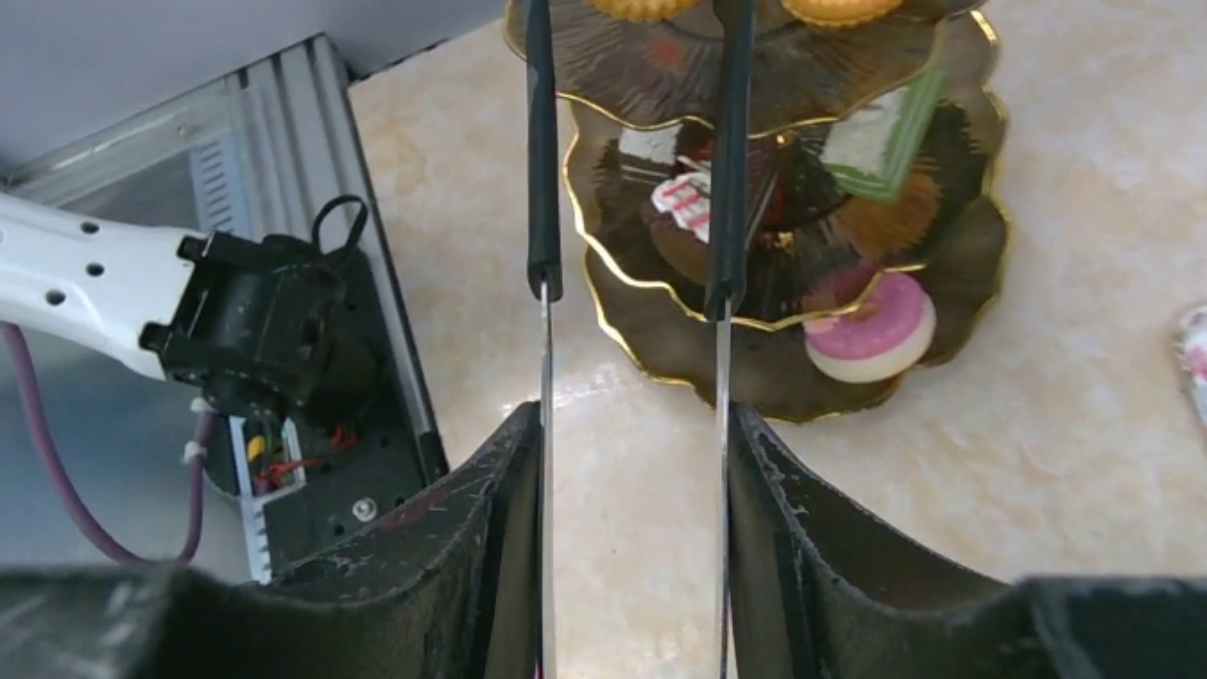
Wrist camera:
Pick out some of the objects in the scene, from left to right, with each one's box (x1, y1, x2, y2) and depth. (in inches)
- red and white candy: [650, 172, 711, 244]; 13.2 in
- pink round cake: [804, 274, 935, 383]; 15.5 in
- green square pastry: [820, 64, 944, 202]; 12.7 in

